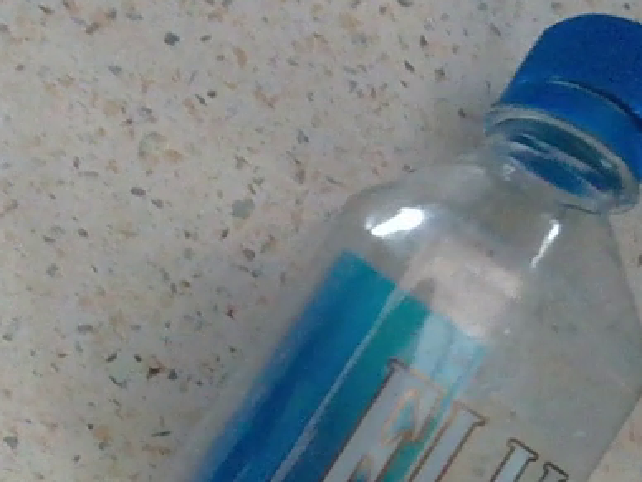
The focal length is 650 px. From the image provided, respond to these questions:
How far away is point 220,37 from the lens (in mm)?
143

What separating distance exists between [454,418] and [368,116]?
0.254 feet

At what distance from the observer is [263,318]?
140mm

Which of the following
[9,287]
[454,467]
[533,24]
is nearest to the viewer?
[454,467]

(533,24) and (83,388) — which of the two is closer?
(83,388)

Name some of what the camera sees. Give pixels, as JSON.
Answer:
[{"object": "clear plastic bottle", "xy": [437, 373]}]

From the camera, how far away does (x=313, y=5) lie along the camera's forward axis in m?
0.147

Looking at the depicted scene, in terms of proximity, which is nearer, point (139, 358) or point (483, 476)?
point (483, 476)

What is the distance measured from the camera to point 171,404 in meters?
0.135

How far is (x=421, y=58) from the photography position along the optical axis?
0.150 m

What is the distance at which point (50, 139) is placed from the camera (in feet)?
0.445

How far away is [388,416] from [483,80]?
92 mm

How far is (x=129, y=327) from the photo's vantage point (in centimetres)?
13.5

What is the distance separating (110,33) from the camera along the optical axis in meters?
0.139

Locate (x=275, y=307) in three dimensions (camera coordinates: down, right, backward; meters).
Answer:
(0.015, -0.010, -0.140)

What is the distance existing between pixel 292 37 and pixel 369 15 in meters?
0.018

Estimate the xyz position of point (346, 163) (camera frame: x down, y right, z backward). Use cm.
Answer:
(-1.7, 0.6, -14.5)
